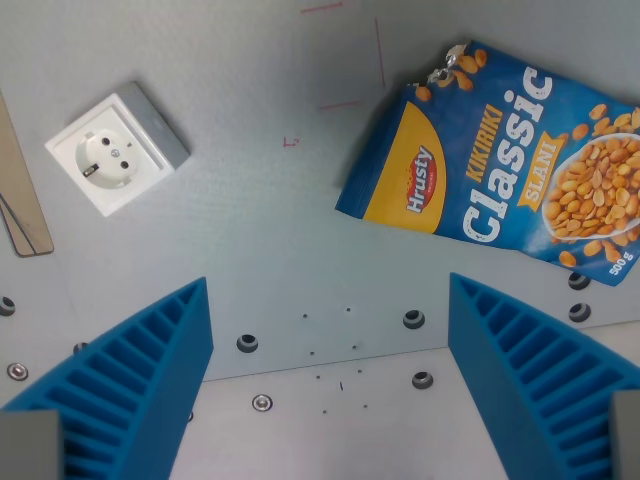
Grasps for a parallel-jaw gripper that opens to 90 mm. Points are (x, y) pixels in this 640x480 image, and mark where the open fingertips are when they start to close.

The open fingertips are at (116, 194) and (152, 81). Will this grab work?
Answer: No

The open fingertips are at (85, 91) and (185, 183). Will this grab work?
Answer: Yes

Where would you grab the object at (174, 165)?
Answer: [[91, 93], [151, 198]]

